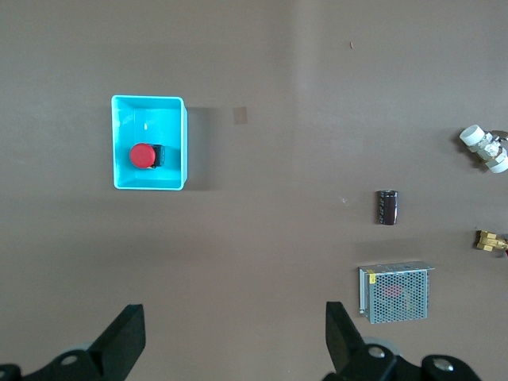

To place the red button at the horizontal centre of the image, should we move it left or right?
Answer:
Right.
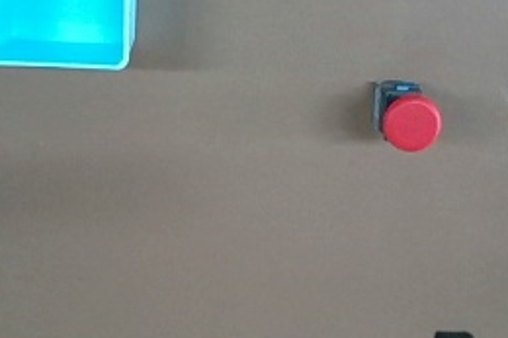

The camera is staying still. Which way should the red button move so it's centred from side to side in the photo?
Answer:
Left.
